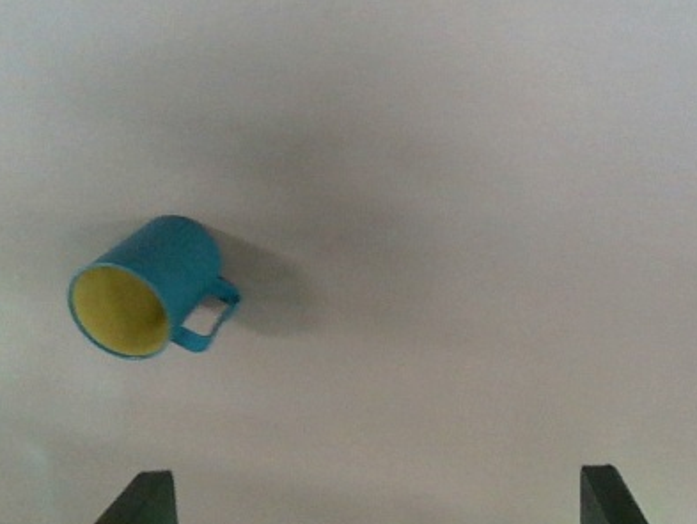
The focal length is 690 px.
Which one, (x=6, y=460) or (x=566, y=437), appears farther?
(x=6, y=460)

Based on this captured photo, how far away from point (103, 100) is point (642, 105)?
409 mm

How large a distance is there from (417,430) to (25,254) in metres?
0.386

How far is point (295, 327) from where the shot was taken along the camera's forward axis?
0.612 m

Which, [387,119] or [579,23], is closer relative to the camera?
[579,23]

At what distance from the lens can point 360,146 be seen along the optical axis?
520mm

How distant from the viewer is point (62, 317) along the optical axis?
67.3 centimetres

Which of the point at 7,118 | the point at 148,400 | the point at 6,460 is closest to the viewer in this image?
the point at 7,118

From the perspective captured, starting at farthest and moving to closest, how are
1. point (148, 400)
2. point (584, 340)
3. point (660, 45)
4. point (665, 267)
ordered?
point (148, 400)
point (584, 340)
point (665, 267)
point (660, 45)

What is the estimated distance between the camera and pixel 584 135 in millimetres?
472

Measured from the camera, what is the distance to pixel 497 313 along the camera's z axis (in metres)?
0.555

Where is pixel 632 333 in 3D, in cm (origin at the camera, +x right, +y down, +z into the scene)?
(22.8, 5.7, 53.1)

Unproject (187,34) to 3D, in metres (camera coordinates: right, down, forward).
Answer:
(-0.118, -0.168, 0.515)

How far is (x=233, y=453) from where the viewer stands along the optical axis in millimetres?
700

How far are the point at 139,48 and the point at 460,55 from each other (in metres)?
0.243

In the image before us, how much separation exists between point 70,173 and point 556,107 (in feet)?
1.309

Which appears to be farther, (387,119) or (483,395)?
(483,395)

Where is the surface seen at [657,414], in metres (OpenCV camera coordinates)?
(0.261, 0.129, 0.559)

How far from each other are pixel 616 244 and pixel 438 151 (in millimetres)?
152

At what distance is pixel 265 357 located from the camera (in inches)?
25.03

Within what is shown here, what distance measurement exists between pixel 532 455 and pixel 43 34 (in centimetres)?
53.4

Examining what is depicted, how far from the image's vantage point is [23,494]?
809 millimetres

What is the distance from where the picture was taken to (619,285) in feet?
1.692
